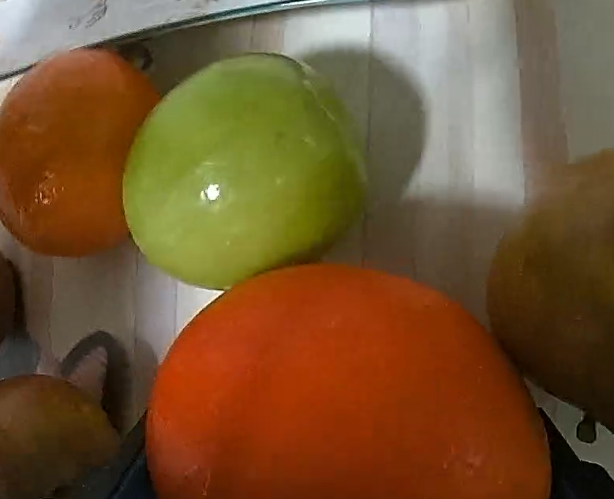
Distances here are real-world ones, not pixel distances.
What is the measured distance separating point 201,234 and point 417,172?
0.062 metres

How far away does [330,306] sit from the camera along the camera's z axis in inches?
3.01

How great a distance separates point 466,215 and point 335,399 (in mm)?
77

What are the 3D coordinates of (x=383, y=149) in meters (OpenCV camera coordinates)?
(0.021, -0.028, 0.134)

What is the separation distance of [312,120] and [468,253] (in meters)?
0.056

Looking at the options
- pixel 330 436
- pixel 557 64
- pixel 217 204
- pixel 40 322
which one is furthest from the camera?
pixel 40 322

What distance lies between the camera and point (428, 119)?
13.0 cm

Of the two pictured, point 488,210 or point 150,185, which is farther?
point 488,210

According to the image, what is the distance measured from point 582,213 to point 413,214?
0.061 metres

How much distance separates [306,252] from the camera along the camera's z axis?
0.106m

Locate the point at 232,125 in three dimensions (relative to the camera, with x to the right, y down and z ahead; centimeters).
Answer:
(-1.5, -2.6, 9.7)

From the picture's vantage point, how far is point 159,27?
0.424 feet

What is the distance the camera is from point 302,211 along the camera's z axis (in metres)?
0.101

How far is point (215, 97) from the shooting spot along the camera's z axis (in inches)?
3.96

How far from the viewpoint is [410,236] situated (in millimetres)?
130

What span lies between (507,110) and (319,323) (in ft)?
0.289

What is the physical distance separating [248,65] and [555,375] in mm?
91

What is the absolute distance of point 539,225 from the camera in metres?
0.080

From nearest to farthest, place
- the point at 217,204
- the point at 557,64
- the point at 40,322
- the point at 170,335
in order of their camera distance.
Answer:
1. the point at 217,204
2. the point at 557,64
3. the point at 170,335
4. the point at 40,322

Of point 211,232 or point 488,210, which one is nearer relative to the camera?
point 211,232

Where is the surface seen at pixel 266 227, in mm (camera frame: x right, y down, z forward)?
(-8, -4, 101)

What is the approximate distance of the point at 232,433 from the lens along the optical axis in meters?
0.069

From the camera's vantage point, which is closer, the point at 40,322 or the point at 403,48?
the point at 403,48
